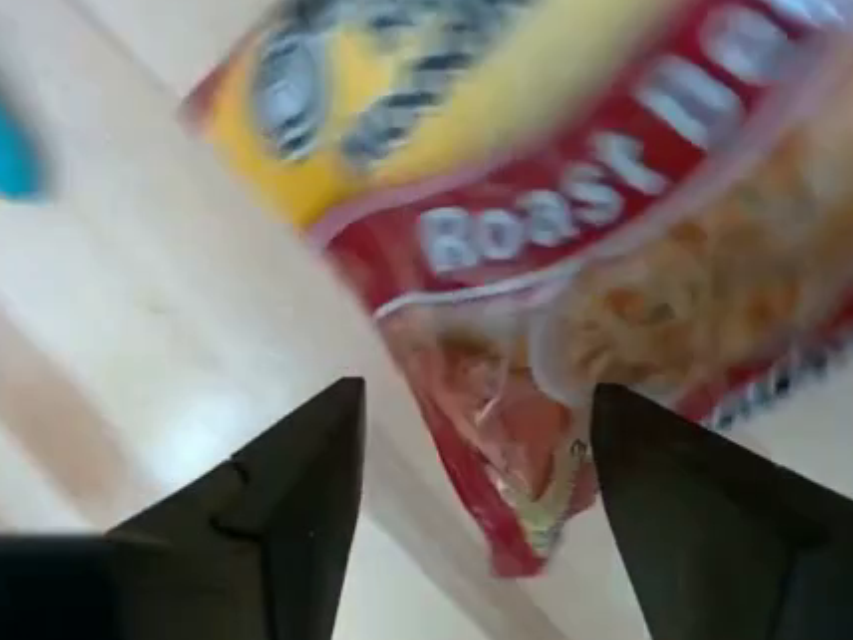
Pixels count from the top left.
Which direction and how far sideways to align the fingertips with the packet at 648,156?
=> Right by 0.02 m.
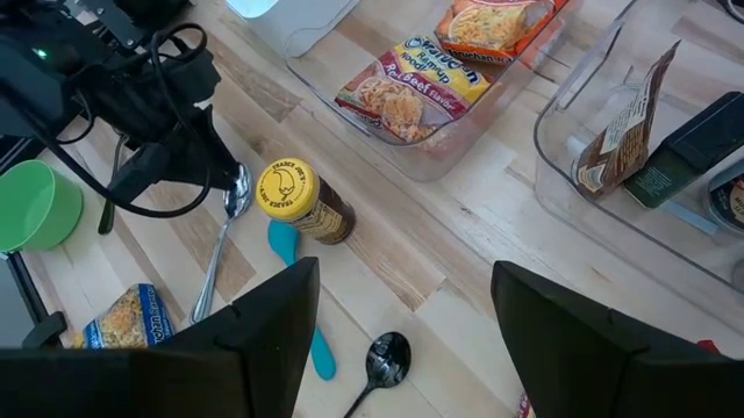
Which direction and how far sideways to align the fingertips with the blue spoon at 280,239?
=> Left by 0.10 m.
